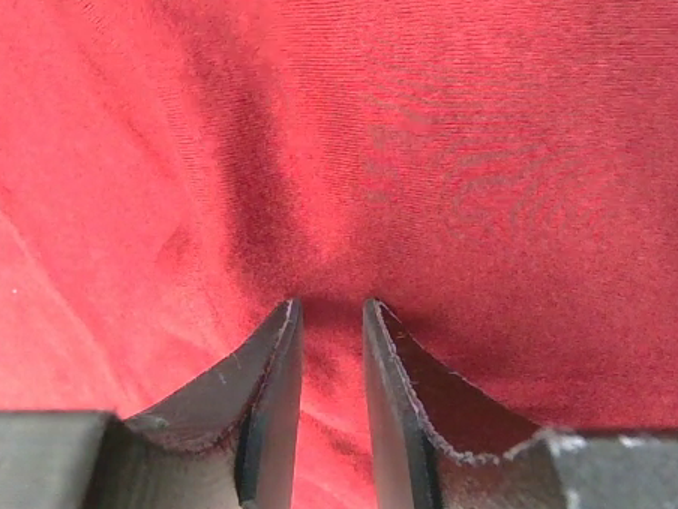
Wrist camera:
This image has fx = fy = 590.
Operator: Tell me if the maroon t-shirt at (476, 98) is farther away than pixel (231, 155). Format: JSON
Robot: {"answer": false}
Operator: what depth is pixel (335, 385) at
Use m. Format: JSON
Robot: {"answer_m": 0.17}
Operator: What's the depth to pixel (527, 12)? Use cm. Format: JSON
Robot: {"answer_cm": 10}
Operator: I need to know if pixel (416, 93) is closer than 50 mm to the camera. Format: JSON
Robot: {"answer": false}
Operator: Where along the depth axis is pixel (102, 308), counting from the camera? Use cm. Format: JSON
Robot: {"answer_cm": 22}
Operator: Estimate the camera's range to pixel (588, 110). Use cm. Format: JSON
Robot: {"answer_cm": 10}
